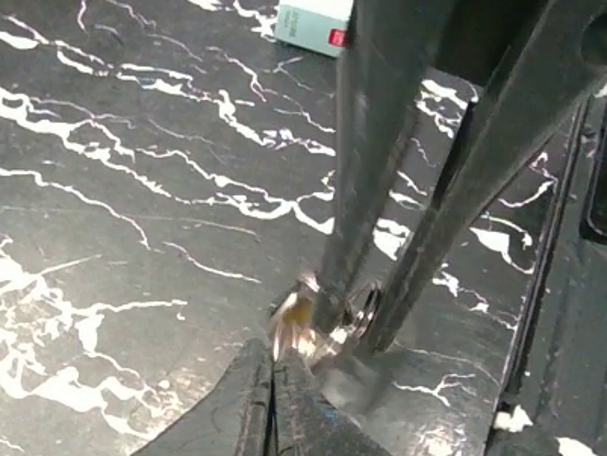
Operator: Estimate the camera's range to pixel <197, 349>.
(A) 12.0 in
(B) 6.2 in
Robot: (A)
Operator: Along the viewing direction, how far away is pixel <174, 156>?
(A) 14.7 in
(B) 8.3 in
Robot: (A)
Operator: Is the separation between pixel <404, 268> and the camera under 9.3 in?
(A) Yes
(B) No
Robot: (A)
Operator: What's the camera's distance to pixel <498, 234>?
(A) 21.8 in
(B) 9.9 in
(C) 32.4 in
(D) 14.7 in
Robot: (D)
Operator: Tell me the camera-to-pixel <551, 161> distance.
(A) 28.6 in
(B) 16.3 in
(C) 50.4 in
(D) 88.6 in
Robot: (B)
